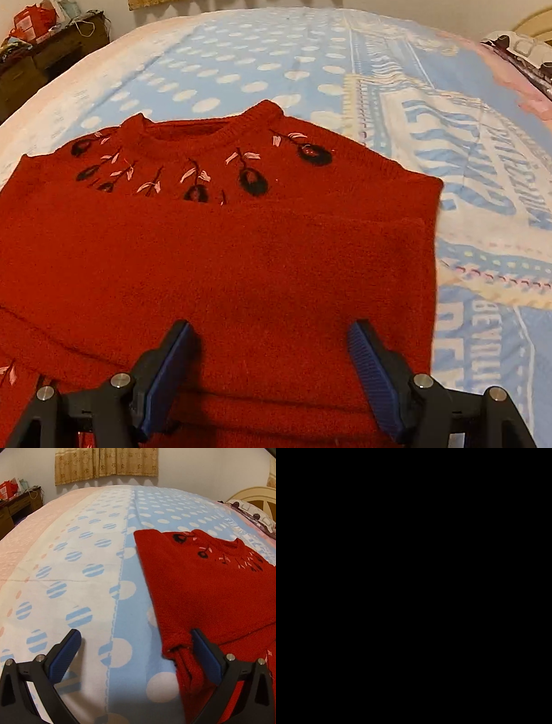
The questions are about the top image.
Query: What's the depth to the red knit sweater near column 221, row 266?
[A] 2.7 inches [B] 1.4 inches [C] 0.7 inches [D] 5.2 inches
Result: [D]
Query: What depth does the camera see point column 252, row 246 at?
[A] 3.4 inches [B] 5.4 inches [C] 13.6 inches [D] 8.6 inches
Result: [B]
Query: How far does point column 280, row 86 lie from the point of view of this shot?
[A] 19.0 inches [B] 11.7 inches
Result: [B]
